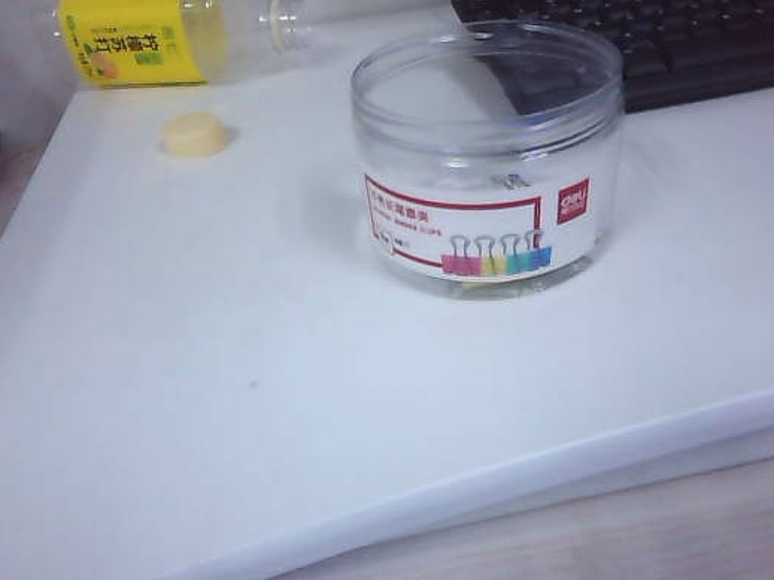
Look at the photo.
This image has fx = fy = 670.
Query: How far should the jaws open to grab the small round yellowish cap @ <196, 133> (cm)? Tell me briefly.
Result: The small round yellowish cap @ <196, 133>: about 3.4 centimeters.
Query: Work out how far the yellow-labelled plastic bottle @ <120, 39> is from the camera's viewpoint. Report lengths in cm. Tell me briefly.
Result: Maybe 43.2 centimeters.
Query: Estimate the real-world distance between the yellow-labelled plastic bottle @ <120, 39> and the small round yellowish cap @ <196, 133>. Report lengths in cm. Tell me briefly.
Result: Roughly 12.3 centimeters in a straight line.
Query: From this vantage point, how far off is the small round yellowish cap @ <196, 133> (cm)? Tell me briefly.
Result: Close to 36.9 centimeters.
